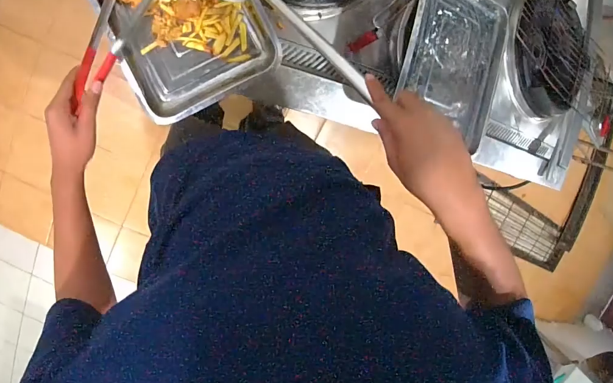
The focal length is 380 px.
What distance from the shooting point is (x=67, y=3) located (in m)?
0.988

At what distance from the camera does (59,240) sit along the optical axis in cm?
42.7

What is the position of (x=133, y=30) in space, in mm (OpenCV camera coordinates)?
(-285, -269, 537)

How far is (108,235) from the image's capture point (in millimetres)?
1367

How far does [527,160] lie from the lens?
996 mm

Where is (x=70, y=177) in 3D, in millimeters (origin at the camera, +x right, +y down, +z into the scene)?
(-311, -10, 429)

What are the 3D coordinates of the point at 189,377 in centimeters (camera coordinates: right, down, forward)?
(-10.0, 18.2, 31.5)

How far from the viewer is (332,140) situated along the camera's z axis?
1.841 meters

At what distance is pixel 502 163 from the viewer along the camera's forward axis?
94.6 cm

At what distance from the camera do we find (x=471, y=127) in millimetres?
745

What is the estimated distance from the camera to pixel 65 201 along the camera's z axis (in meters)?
0.429

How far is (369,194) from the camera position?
0.495 meters
